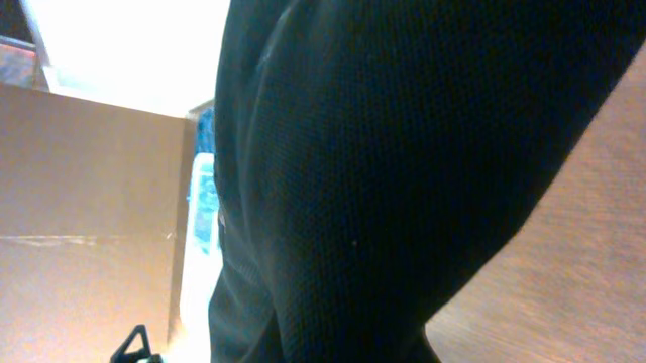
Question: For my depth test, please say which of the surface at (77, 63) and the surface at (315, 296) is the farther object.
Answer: surface at (77, 63)

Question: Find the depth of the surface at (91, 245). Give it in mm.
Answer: 953

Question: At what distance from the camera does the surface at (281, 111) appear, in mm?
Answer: 77

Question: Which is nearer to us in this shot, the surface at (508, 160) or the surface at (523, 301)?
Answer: surface at (508, 160)

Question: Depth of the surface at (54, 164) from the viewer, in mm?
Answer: 894

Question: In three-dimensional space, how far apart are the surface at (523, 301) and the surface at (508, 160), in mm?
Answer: 250

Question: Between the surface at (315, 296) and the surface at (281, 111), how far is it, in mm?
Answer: 42

